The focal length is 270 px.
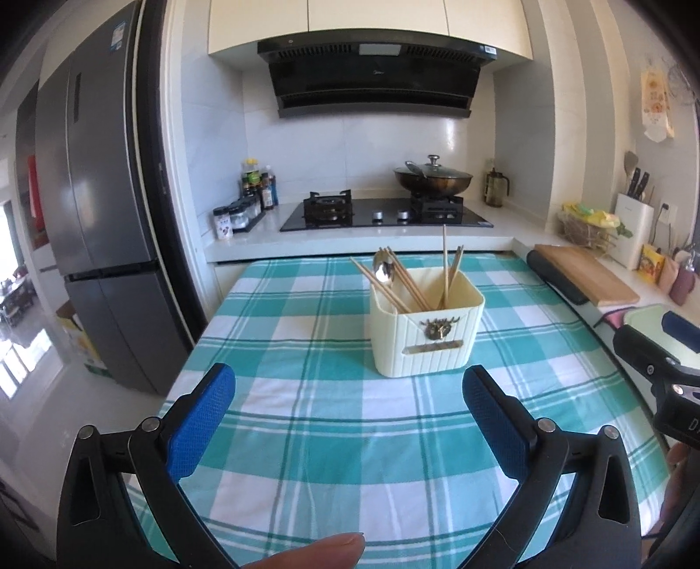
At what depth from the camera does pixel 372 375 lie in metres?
0.414

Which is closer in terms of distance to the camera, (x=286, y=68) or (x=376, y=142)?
(x=286, y=68)

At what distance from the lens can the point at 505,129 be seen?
3.197 feet

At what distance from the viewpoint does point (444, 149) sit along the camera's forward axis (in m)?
1.147

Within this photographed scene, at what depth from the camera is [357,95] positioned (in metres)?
0.931

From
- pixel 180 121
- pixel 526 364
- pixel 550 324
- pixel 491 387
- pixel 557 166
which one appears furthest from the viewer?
pixel 557 166

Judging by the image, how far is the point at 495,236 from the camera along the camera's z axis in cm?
77.1

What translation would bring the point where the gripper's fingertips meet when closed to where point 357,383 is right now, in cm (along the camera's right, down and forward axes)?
(1.5, 11.0, 27.2)

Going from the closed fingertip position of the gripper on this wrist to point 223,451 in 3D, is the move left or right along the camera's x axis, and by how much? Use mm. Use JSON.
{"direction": "left", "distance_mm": 169}

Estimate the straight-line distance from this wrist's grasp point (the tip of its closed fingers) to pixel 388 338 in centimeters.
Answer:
24.6

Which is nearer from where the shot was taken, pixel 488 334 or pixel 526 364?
pixel 526 364

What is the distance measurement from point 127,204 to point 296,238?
0.610 metres

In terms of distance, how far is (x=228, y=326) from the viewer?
0.537 m

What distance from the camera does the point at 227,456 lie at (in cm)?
28.5

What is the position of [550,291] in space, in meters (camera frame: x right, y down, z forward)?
(0.550, 0.004, 0.583)

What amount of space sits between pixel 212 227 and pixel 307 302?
51.8 cm

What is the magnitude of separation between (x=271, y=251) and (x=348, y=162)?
26.56 inches

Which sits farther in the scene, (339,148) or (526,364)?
(339,148)

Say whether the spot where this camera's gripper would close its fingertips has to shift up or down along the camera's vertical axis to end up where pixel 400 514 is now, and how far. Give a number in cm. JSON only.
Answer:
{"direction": "down", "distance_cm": 21.6}

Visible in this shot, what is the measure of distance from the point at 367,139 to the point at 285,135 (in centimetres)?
39.1

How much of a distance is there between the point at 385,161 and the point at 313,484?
127.9 centimetres

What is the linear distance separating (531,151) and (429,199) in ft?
1.735

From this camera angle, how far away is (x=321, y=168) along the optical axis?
1207mm

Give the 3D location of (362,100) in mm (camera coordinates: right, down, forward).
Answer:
(62, -816, 962)

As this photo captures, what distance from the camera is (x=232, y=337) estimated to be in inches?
19.93

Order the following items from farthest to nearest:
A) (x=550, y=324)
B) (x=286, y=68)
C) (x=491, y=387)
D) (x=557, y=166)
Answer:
(x=286, y=68) → (x=557, y=166) → (x=550, y=324) → (x=491, y=387)

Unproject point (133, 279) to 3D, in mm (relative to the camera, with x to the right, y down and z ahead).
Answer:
(-809, -37, 783)
